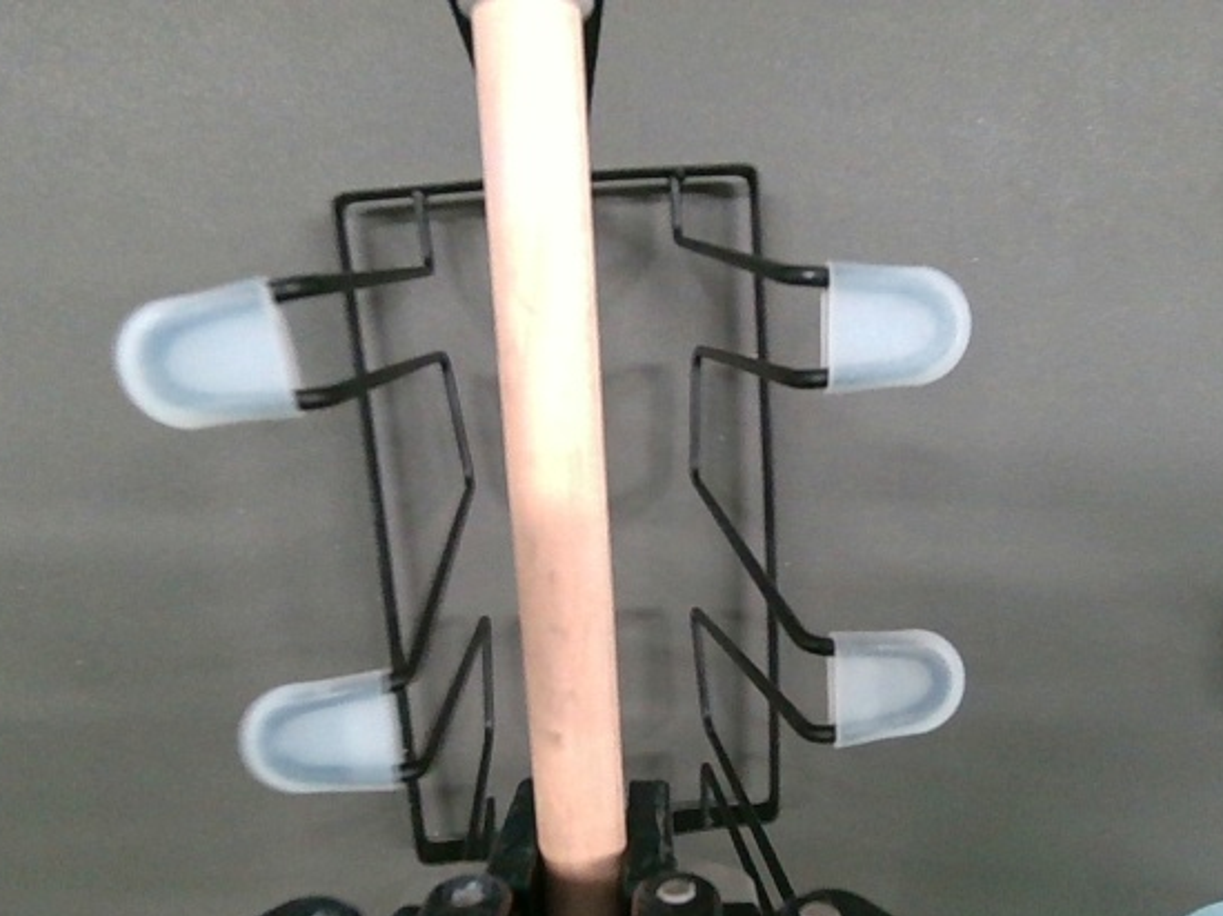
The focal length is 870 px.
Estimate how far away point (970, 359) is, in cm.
31.1
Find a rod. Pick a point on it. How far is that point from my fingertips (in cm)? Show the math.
Where the fingertips would meet: at (595, 868), depth ~ 16.4 cm
Rod: at (525, 38), depth ~ 10.4 cm
Ahead = object depth - fingertip depth = 10.4 - 16.4 = -6.0 cm
Right of the fingertips ~ -0.5 cm
Down from the fingertips ~ -12.3 cm
Total distance = sqrt(ahead**2 + right**2 + down**2) = sqrt((-6.0)**2 + (-0.5)**2 + (-12.3)**2) = 13.7 cm
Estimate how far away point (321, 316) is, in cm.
28.6
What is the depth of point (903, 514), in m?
0.322
